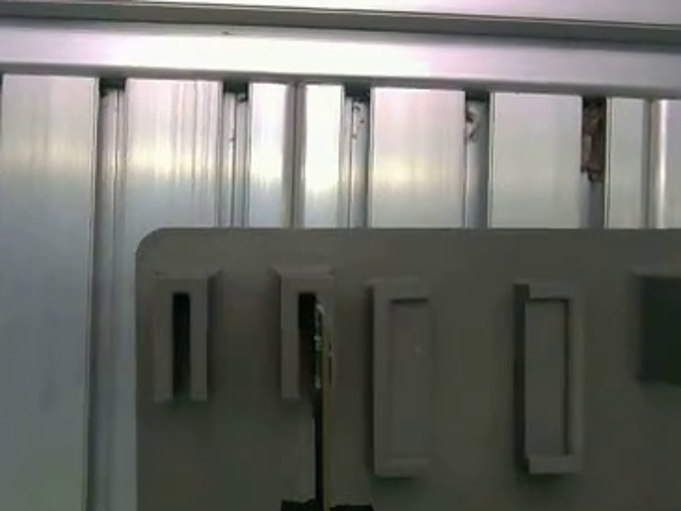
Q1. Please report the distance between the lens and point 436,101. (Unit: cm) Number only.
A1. 24.5

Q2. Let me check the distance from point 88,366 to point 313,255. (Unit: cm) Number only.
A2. 8.1

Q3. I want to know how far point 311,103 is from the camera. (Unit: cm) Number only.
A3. 24.1

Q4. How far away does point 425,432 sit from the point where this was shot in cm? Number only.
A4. 22.7

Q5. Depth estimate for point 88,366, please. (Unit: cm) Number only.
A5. 23.2

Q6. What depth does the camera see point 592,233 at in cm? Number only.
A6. 24.4

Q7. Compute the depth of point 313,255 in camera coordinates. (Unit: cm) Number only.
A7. 23.2

